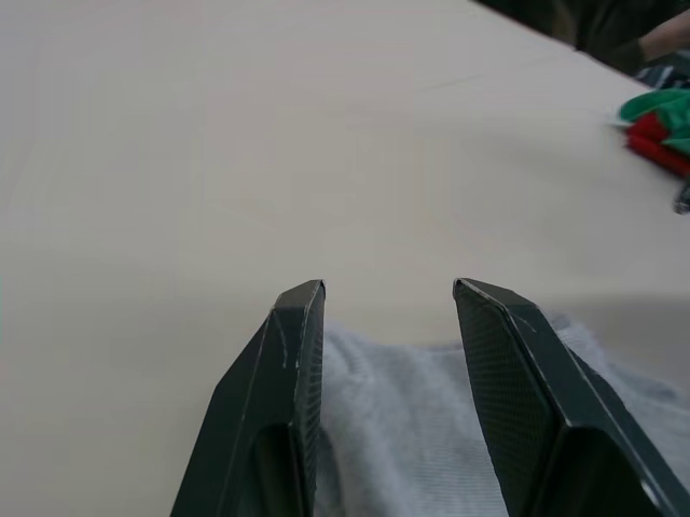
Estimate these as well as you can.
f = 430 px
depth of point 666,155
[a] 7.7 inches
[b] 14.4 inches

[b]

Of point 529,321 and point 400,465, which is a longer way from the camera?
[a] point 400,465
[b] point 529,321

[a]

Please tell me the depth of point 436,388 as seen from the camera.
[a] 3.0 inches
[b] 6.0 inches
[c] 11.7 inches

[b]

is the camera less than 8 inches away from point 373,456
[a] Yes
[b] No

[a]

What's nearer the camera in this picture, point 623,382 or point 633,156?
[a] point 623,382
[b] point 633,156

[a]

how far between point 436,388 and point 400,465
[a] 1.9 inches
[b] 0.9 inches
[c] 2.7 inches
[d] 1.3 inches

[d]

